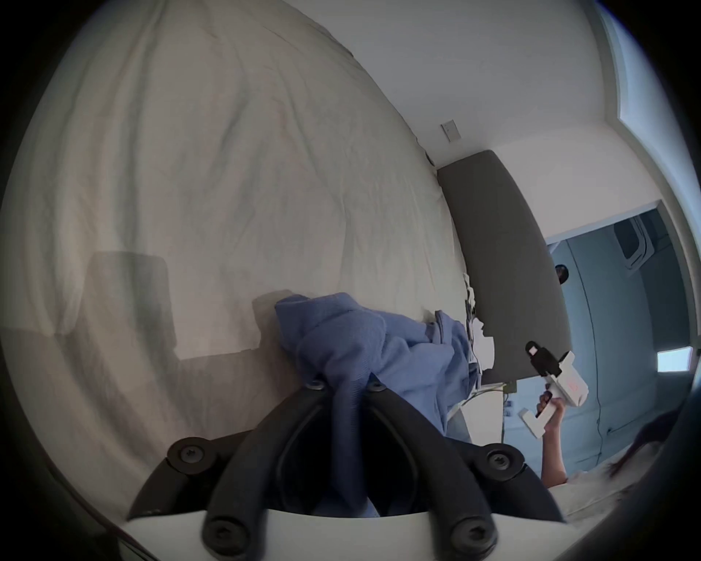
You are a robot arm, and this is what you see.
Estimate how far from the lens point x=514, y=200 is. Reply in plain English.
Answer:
I'd estimate 914 millimetres.
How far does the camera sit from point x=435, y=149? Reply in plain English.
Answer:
Roughly 1242 millimetres from the viewpoint.
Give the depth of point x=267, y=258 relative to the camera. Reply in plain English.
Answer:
Looks like 125 millimetres.
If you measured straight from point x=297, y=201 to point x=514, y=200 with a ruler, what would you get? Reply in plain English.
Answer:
It's about 1329 millimetres.
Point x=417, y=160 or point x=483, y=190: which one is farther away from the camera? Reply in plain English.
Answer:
Looks like point x=483, y=190.
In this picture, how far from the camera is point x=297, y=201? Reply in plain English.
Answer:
It's roughly 156 millimetres from the lens.
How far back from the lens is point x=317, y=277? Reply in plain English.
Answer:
I'd estimate 156 millimetres.
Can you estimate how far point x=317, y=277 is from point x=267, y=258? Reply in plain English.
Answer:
About 43 millimetres.
